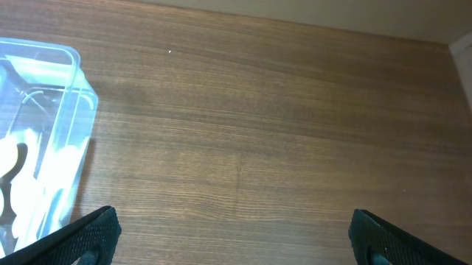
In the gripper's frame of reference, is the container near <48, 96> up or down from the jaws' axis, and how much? Shift 3.0 cm down.
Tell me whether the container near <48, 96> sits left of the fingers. Yes
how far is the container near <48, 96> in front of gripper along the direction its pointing Something like 27.9 cm.
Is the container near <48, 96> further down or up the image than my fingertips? In the image, the container near <48, 96> appears further up.
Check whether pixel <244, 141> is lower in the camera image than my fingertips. No.
